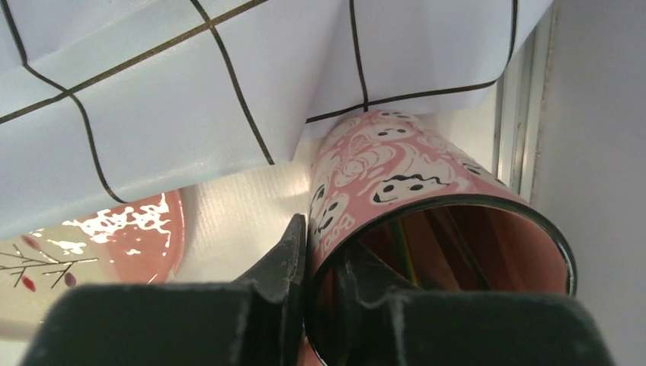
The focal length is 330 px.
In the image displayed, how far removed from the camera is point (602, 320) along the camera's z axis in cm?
23.8

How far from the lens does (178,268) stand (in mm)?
219

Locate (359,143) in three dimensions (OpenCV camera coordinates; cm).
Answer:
(1.4, -1.7, 13.9)

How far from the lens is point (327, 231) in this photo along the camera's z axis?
0.100m

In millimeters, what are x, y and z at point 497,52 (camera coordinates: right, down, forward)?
(90, -68, 170)

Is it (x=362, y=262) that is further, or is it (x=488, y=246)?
(x=488, y=246)

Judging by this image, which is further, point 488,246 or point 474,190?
point 488,246

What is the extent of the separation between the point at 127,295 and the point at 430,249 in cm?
14.3

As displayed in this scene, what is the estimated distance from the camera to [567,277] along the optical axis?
0.103 m

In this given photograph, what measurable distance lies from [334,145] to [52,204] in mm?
160

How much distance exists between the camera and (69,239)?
0.203 meters

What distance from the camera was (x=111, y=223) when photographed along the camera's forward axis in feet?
0.658

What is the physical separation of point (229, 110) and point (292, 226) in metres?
0.079

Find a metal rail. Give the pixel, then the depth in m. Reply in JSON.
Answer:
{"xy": [525, 113], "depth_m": 0.241}

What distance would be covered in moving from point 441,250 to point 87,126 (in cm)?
18.7

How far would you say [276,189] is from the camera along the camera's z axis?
0.670 feet

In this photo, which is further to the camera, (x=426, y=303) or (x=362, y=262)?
(x=362, y=262)

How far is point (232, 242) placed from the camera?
0.218 meters
